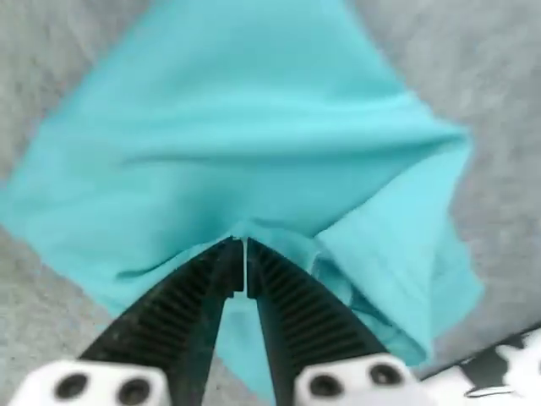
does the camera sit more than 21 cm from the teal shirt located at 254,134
no
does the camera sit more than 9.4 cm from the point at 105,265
yes
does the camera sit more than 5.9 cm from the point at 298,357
yes
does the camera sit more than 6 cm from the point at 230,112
yes
